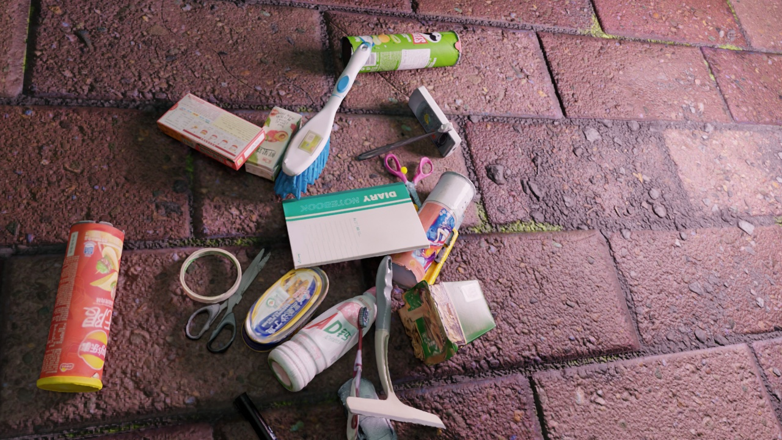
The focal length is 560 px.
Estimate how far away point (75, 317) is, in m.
0.70
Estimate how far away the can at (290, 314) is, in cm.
82.4
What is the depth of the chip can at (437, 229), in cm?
93.9
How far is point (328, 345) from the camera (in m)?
0.79
